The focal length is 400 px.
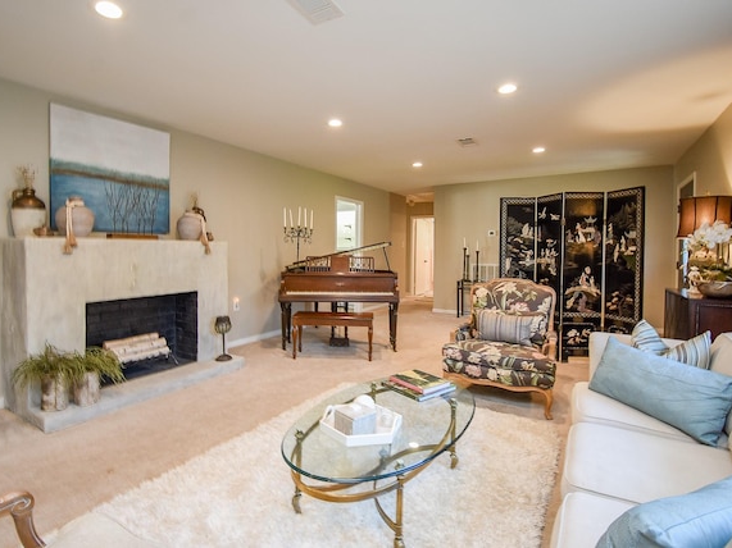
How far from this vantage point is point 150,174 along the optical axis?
156 inches

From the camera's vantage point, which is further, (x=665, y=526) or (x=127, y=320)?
(x=127, y=320)

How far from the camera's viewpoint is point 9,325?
3002 millimetres

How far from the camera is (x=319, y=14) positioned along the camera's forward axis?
213 centimetres

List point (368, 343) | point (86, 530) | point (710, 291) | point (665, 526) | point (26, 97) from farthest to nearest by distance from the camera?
point (368, 343)
point (26, 97)
point (710, 291)
point (86, 530)
point (665, 526)

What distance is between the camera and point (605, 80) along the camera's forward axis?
2.90 metres

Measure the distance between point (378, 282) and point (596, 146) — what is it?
3.04 metres

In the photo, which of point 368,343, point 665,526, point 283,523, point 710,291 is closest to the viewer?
point 665,526

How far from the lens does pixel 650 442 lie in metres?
1.64

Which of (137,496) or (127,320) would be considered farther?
(127,320)

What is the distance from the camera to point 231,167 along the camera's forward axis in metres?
4.81

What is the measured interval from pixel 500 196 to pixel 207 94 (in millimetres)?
5263

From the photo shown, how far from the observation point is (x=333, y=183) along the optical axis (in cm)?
661

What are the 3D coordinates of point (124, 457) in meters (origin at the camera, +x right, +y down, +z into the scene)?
(-1.39, 1.06, 2.35)

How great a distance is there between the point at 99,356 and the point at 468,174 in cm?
551

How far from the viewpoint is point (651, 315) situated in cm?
603

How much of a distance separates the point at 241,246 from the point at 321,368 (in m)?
1.95

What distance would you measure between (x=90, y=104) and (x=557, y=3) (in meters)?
3.63

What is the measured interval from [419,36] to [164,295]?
312cm

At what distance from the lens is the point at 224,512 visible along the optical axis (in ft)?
5.99

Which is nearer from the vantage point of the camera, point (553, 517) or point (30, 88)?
point (553, 517)

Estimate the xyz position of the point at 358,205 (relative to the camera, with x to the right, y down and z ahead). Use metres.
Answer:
(-0.14, -1.25, 7.35)

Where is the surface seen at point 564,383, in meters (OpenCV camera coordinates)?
(1.76, 0.97, 3.54)
